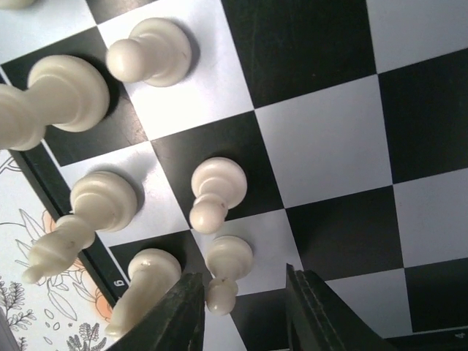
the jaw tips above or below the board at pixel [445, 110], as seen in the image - below
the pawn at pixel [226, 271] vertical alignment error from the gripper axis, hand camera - 0.2 cm up
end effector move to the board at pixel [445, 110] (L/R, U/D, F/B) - 4.9 cm right, 5.3 cm up, 0.8 cm forward
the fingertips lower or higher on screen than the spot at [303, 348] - higher
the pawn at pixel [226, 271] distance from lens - 9.9 cm
